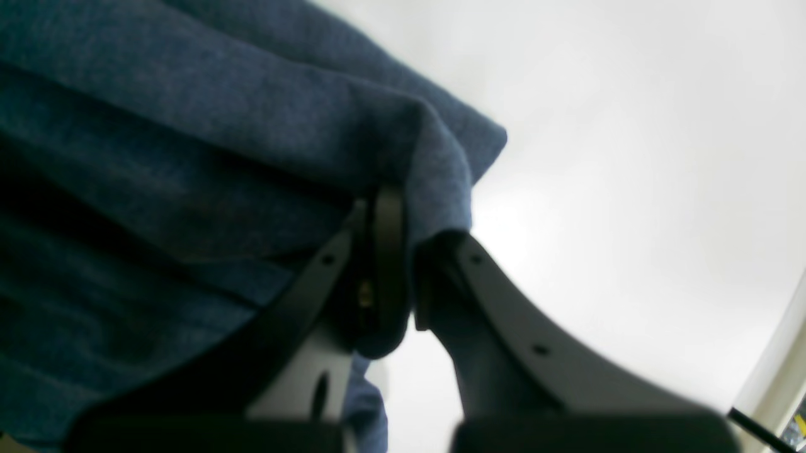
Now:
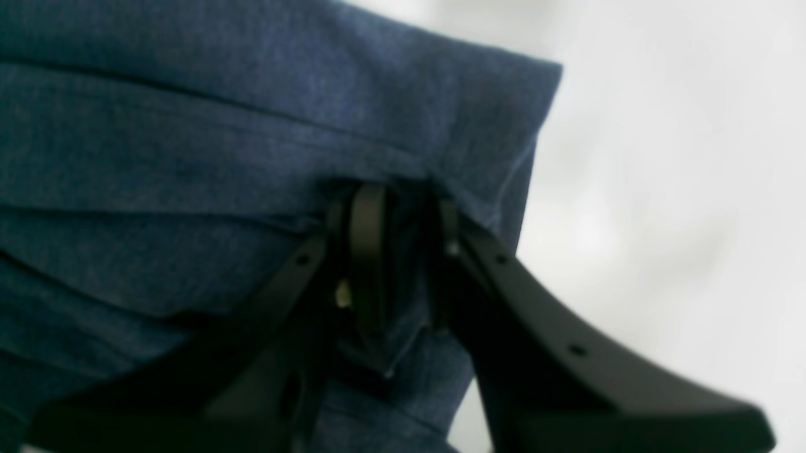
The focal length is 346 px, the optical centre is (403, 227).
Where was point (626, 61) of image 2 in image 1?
[500, 175]
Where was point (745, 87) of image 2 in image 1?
[554, 203]
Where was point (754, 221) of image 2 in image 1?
[544, 275]
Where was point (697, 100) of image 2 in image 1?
[530, 205]
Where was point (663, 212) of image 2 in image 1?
[501, 264]
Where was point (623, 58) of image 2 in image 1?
[499, 173]
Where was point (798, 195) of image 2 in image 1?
[567, 264]
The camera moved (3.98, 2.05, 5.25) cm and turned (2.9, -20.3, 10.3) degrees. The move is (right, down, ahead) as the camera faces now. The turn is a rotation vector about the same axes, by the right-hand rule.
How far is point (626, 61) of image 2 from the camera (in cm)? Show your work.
Match in image 1: (500, 175)
Lens distortion: small
Corrected for the turn = (500, 175) rotated by (-2.9, 20.3, -10.3) degrees = (639, 153)
Shift in y = 153 - 61 = 92 px
Pixels from centre = 153 - 227 = -74 px
Depth = (focal length * move down - pixels from centre * move ahead) / shift = (346 * 2.05 - (-74) * 5.25) / 92 = (709.3 - (-388.5)) / 92 = 1097.8 / 92 = 11.9 cm
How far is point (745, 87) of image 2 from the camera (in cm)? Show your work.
Match in image 1: (554, 203)
Lens distortion: small
Corrected for the turn = (554, 203) rotated by (-2.9, 20.3, -10.3) degrees = (726, 170)
Shift in y = 170 - 87 = 83 px
Pixels from centre = 170 - 227 = -57 px
Depth = (focal length * move down - pixels from centre * move ahead) / shift = (346 * 2.05 - (-57) * 5.25) / 83 = (709.3 - (-299.25)) / 83 = 1008.55 / 83 = 12.2 cm
